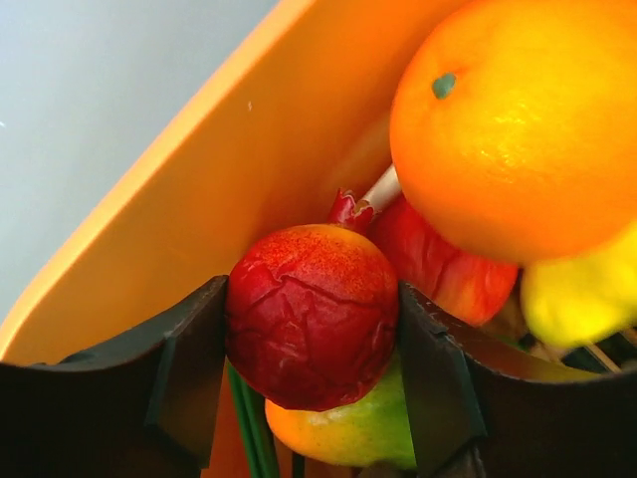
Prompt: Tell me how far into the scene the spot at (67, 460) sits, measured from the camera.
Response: 5.6 cm.

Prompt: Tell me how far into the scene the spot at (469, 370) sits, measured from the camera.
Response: 7.8 cm.

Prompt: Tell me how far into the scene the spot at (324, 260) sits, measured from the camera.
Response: 12.2 cm.

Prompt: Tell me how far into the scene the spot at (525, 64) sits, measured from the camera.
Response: 9.4 cm.

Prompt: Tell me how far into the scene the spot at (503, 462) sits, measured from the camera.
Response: 6.7 cm.

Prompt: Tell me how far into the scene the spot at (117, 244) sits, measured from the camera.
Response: 10.9 cm.

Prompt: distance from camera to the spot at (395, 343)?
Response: 13.6 cm.

